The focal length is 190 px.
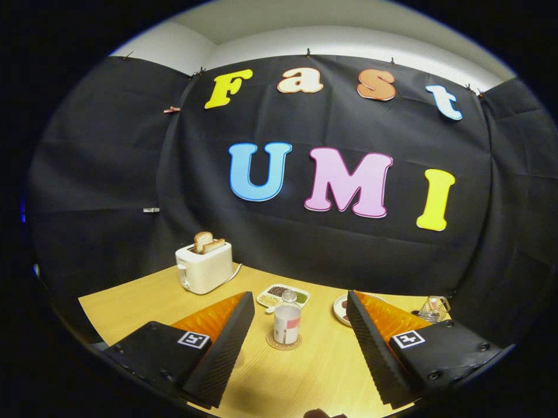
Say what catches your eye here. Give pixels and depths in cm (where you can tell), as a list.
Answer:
- small glass cup (434, 307)
- wooden tabletop (299, 377)
- white toaster (204, 266): 57.0 cm
- round coaster (283, 344): 33.9 cm

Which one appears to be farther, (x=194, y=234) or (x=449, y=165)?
(x=194, y=234)

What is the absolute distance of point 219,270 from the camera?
63.9 centimetres

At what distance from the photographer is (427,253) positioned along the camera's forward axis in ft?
2.02

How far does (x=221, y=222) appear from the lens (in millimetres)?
947

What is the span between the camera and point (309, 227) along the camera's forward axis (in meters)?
0.79

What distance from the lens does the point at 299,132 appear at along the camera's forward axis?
0.79 metres

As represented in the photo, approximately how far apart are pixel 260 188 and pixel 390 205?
0.57m

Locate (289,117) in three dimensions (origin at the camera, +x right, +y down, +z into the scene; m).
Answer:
(0.034, -0.492, 0.797)

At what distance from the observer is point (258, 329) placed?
40.6cm

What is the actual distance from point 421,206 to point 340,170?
390mm

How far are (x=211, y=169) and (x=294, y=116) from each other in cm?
51.9

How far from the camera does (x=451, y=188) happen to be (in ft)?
1.86

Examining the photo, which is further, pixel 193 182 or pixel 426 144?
pixel 193 182

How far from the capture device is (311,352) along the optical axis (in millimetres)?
309

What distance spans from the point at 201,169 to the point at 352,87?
911 mm

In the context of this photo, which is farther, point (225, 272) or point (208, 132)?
point (208, 132)

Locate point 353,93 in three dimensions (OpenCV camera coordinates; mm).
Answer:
(324, -636, 686)
